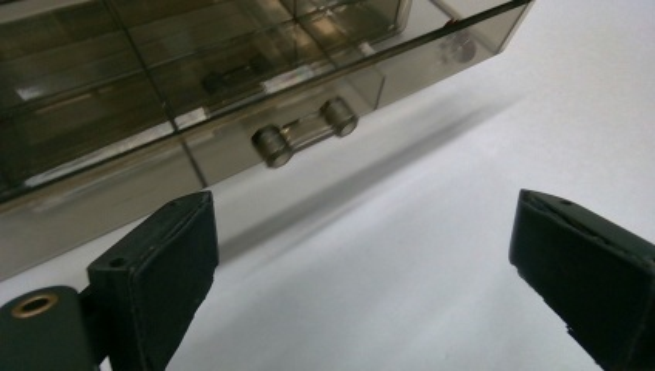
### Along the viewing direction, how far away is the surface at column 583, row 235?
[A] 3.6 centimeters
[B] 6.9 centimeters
B

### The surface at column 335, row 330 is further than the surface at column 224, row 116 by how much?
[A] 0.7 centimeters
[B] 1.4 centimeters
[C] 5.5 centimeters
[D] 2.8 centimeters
D

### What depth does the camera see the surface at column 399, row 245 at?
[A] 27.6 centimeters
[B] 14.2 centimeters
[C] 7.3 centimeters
B

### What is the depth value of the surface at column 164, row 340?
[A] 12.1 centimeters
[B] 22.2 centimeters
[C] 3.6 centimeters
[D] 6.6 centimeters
D

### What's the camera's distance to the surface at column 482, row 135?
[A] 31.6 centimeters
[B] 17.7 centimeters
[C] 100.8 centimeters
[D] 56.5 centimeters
B

